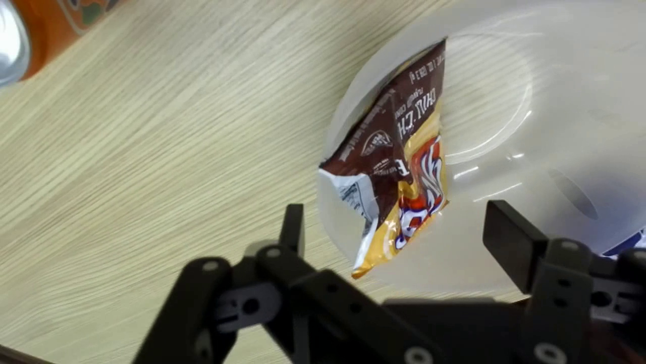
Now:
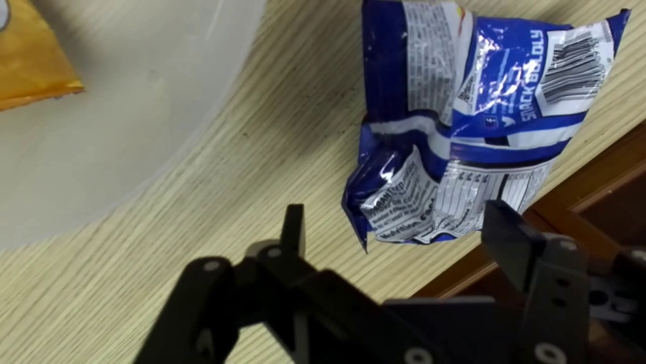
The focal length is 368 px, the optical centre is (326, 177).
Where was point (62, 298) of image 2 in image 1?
[341, 266]
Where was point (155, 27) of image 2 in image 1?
[483, 168]
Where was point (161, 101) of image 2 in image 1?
[474, 206]
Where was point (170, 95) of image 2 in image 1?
[479, 204]
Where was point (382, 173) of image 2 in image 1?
hidden
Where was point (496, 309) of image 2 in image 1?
on the gripper
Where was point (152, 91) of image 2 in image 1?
[470, 199]
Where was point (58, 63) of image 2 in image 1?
[446, 191]
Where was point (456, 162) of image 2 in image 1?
hidden
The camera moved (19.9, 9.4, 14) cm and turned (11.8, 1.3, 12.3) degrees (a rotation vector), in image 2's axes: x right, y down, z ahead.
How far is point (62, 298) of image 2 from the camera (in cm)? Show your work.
Same point in image 1: (341, 266)
Lens distortion: small
With the camera's turn undone = (341, 266) rotated by (-11.8, -1.3, -12.3) degrees = (362, 346)
Parallax in x = 362 - 62 = 300 px
Pixels from centre = 362 - 326 = 36 px
Depth = (focal length · move right - pixels from centre · move ahead) / parallax = (368 · 19.9 - 36 · 14) / 300 = (7323.2 - 504) / 300 = 6819.2 / 300 = 22.7 cm
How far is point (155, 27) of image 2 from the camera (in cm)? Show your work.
Same point in image 1: (483, 168)
Lens distortion: small
With the camera's turn undone = (483, 168) rotated by (-11.8, -1.3, -12.3) degrees = (477, 211)
Parallax in x = 477 - 155 = 322 px
Pixels from centre = 477 - 326 = 151 px
Depth = (focal length · move right - pixels from centre · move ahead) / parallax = (368 · 19.9 - 151 · 14) / 322 = (7323.2 - 2114) / 322 = 5209.2 / 322 = 16.2 cm
